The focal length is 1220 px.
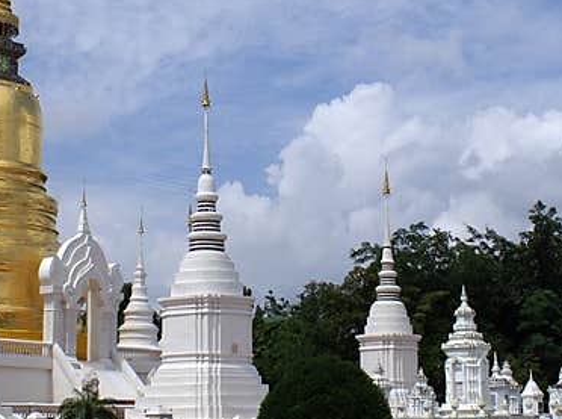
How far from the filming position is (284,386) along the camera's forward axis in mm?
29370

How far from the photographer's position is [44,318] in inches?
1602

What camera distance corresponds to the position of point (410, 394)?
40261 mm

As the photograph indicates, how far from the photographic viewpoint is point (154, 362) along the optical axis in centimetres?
4591

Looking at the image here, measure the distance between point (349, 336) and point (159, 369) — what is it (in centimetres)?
1904

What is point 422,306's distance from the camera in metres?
57.0

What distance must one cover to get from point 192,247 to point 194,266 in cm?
76

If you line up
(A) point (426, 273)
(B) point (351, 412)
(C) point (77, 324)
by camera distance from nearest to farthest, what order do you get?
1. (B) point (351, 412)
2. (C) point (77, 324)
3. (A) point (426, 273)

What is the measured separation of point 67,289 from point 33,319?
7.14 feet

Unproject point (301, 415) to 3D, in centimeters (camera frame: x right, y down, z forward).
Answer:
(46, 470, 2849)

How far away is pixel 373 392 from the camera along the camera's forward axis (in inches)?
1140

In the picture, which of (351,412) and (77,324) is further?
(77,324)

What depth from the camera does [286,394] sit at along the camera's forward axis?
29145 millimetres

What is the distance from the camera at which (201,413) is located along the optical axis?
119ft

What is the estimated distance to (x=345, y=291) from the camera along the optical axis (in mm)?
57076

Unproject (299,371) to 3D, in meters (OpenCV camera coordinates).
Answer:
(0.45, 3.83, 29.40)

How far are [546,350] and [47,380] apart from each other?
94.5 ft

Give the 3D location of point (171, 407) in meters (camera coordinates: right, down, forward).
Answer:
(-3.26, 5.87, 36.86)

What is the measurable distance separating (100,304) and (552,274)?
2998cm

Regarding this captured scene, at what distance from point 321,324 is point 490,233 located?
12.9 metres

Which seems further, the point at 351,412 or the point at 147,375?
the point at 147,375

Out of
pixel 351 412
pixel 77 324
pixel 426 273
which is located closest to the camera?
pixel 351 412
